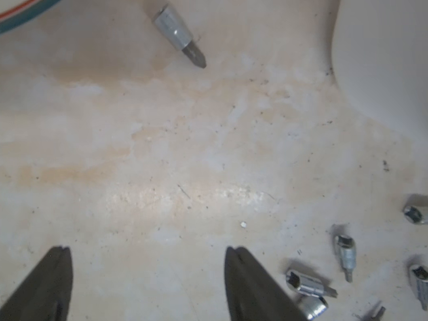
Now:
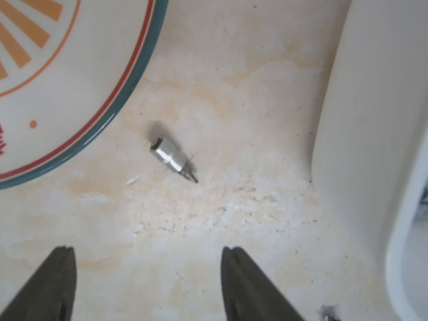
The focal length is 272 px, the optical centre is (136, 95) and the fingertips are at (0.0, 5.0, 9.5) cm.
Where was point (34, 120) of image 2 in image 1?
out of view
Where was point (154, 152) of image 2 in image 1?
[157, 21]
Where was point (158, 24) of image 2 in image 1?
out of view
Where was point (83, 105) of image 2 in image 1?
out of view
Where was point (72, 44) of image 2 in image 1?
out of view
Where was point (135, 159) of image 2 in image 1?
[134, 39]
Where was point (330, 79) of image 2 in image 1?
out of view
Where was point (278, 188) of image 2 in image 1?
[293, 80]
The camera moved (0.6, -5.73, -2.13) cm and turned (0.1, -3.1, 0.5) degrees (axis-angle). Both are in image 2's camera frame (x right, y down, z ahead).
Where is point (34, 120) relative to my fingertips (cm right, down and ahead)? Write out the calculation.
Match in image 1: out of view, so can't triangulate
Estimated depth: about 12.9 cm
Right of the camera = (x - centre x) * depth / focal length = (34 - 136) * 12.9 / 272 = -4.8 cm
Down from the camera = (y - centre y) * depth / focal length = (120 - 95) * 12.9 / 272 = 1.2 cm
From the fingertips = (right, down, depth) - fingertips = (-4.8, 1.2, 12.9) - (0.0, 5.0, 9.5) = (-4.8, -3.8, 3.4) cm
If I closed now, would that point be between the fingertips? no
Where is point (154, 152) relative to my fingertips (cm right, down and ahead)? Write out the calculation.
Match in image 1: (157, 21)
Lens distortion: small
Corrected for the turn = (157, 21) rotated by (-0.1, 3.1, -0.5) degrees = (171, 21)
Disparity in y = 21 - 152 = -131 px
Pixels from centre = 21 - 95 = -74 px
Depth = (focal length * move down - pixels from centre * move ahead) / disparity = (272 * (-5.73) - (-74) * (-2.13)) / (-131) = (-1558.56 - 157.62) / (-131) = -1716.18 / (-131) = 13.1 cm
Right of the camera = (x - centre x) * depth / focal length = (154 - 136) * 13.1 / 272 = 0.9 cm
Down from the camera = (y - centre y) * depth / focal length = (152 - 95) * 13.1 / 272 = 2.7 cm
From the fingertips = (right, down, depth) - fingertips = (0.9, 2.7, 13.1) - (0.0, 5.0, 9.5) = (0.9, -2.3, 3.6) cm
If I closed now, would that point be between the fingertips? no
